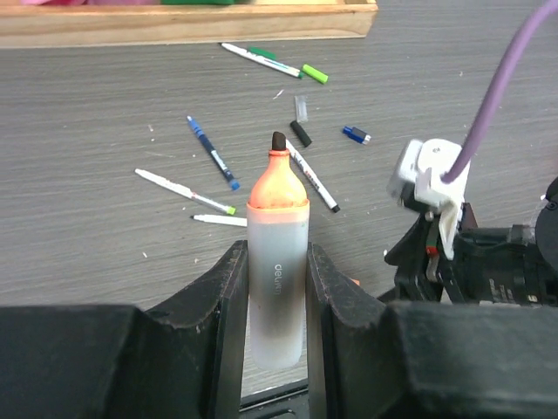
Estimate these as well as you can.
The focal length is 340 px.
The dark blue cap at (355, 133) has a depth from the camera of 19 inches.
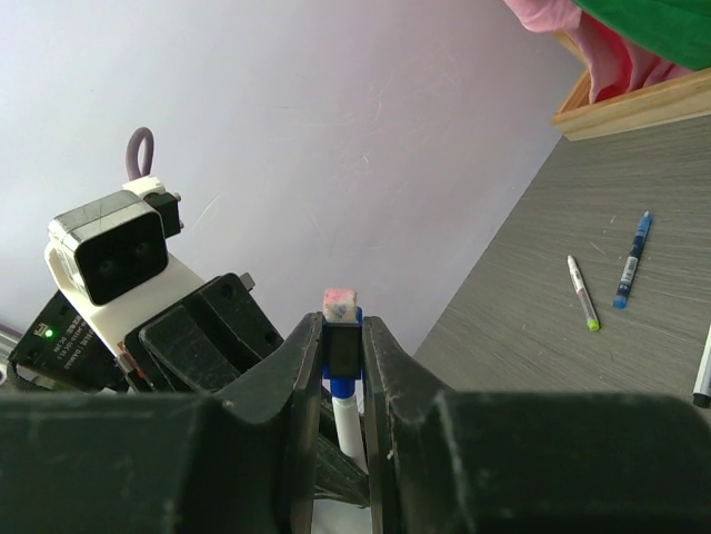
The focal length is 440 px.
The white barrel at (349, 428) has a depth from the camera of 6 inches.
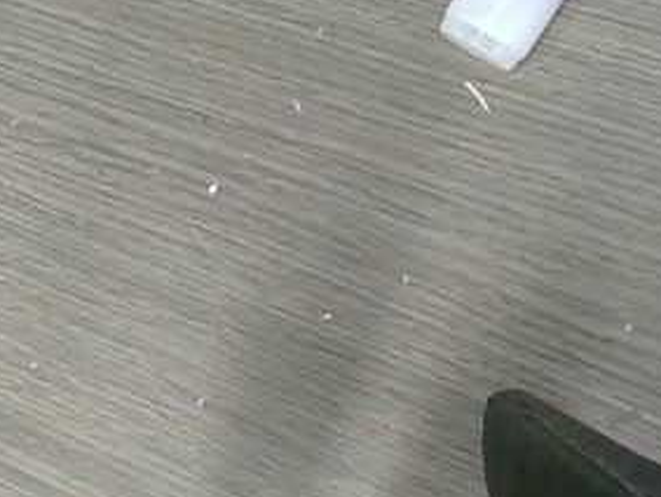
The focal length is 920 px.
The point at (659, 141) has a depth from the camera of 9 inches.
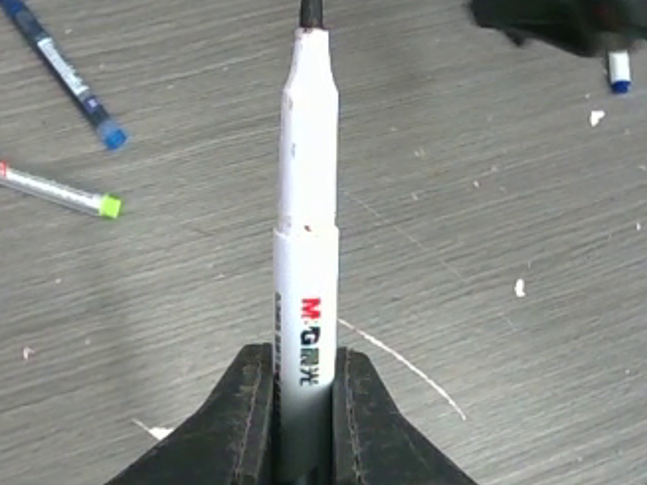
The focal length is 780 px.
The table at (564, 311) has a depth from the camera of 16 inches.
